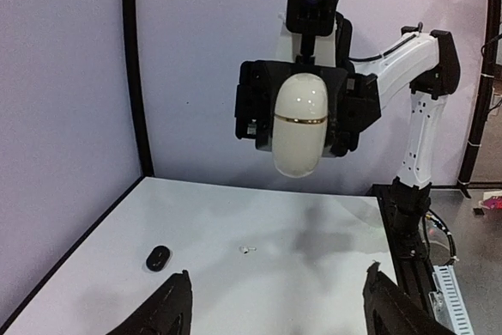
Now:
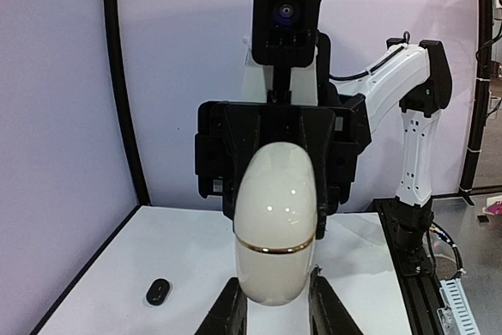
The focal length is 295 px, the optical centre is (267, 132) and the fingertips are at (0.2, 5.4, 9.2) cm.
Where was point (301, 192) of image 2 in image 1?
[319, 95]
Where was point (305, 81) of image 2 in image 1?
[326, 48]
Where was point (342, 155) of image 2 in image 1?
[353, 109]
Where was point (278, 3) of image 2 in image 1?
out of view
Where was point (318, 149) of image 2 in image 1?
[333, 90]
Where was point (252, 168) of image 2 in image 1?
[286, 82]
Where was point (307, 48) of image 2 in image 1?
[328, 21]
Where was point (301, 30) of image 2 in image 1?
[324, 8]
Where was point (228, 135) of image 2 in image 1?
[266, 80]
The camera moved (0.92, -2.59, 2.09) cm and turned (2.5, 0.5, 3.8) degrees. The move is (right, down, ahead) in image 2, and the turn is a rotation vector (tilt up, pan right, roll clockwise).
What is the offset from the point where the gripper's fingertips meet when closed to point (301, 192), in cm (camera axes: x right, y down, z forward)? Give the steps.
In image 1: (319, 95)
Lens distortion: small
Corrected for the turn = (319, 95) rotated by (-2.5, -0.5, -3.8) degrees = (314, 105)
Disparity in y = 105 − 192 = -87 px
Pixels from centre = 105 − 132 = -27 px
Depth = (focal length × move down − pixels from centre × move ahead) ÷ disparity = (295 × (-2.59) − (-27) × 2.09) ÷ (-87) = (-764.05 − (-56.43)) ÷ (-87) = -707.62 ÷ (-87) = 8.1 cm
Right of the camera = (x − centre x) × depth ÷ focal length = (301 − 267) × 8.1 ÷ 295 = 0.9 cm
Down from the camera = (y − centre y) × depth ÷ focal length = (192 − 132) × 8.1 ÷ 295 = 1.6 cm
From the fingertips = (right, down, depth) − fingertips = (0.9, 1.6, 8.1) − (0.2, 5.4, 9.2) = (0.7, -3.8, -1.1) cm
If I closed now, would that point be between the fingertips? no
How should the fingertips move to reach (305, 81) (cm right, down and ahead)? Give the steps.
In image 1: (326, 48)
Lens distortion: too large to triangulate
Estimated depth ≈ 19.0 cm
Right of the camera = (x − centre x) × depth ÷ focal length = (305 − 267) × 19.0 ÷ 295 = 2.4 cm
Down from the camera = (y − centre y) × depth ÷ focal length = (81 − 132) × 19.0 ÷ 295 = -3.3 cm
From the fingertips = (right, down, depth) − fingertips = (2.4, -3.3, 19.0) − (0.2, 5.4, 9.2) = (2.2, -8.7, 9.8) cm
If I closed now, would that point be between the fingertips? no
